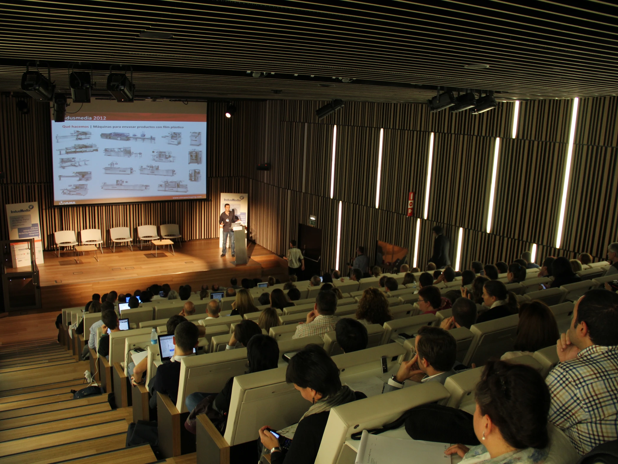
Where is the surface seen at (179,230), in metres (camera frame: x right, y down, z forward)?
(-4.14, -0.05, 16.11)

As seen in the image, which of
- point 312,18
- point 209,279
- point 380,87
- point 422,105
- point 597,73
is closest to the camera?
point 312,18

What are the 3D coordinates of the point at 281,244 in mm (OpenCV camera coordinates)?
(-839, 370, 15438)

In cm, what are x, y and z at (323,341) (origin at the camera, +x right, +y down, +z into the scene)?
(9, 73, 336)

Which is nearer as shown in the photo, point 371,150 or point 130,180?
point 371,150

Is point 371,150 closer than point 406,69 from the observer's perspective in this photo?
No

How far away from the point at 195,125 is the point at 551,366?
14.5 metres

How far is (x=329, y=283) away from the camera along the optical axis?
7.30m

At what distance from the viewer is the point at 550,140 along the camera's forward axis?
8.12m

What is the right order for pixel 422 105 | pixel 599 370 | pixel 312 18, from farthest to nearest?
pixel 422 105 > pixel 312 18 > pixel 599 370

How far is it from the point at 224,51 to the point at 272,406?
295 cm

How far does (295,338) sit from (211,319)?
178 cm

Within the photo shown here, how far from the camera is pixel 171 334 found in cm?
428

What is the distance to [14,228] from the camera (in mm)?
13119

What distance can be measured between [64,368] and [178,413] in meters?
4.23

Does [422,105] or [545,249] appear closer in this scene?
[545,249]

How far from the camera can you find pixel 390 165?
1121 centimetres

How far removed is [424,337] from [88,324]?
210 inches

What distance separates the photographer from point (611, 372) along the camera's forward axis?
79.8 inches

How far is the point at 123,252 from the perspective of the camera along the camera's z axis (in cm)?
1469

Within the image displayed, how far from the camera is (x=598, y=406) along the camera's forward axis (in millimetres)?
1967

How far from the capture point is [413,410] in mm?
1942

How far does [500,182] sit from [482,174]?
411 millimetres
